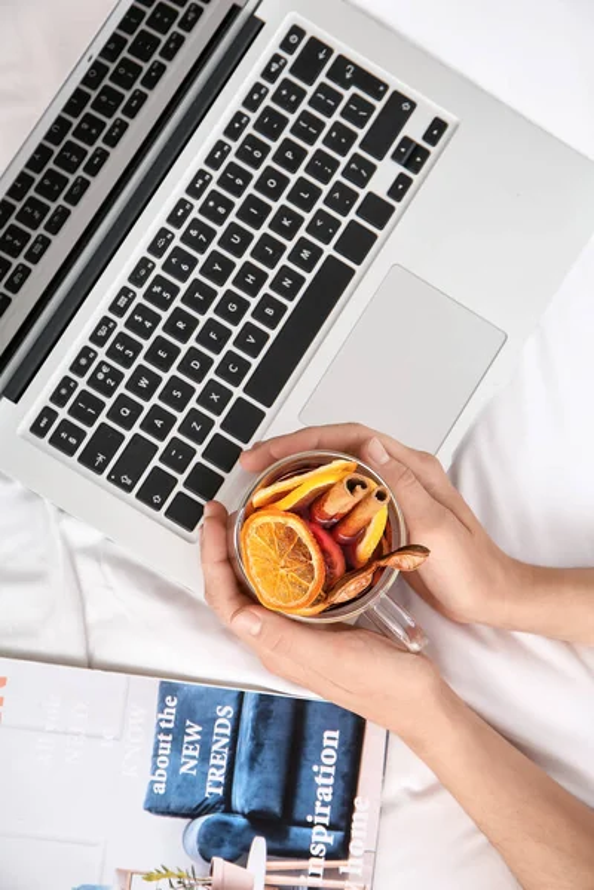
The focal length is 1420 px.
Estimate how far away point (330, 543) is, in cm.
65.0
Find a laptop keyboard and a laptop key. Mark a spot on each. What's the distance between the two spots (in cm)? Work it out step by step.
Laptop keyboard: at (241, 276), depth: about 80.7 cm
Laptop key: at (299, 331), depth: about 80.7 cm
Gap across the image: about 4.5 cm
Depth gap = 80.7 - 80.7 = 0.0 cm
Distance = sqrt(gap across the image^2 + depth gap^2) = sqrt(4.5^2 + 0.0^2) = 4.5 cm
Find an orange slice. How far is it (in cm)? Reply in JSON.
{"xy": [303, 479], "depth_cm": 65.4}
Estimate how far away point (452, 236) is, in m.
0.83
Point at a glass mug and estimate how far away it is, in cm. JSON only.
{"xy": [366, 600], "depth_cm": 67.1}
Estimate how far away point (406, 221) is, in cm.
82.0
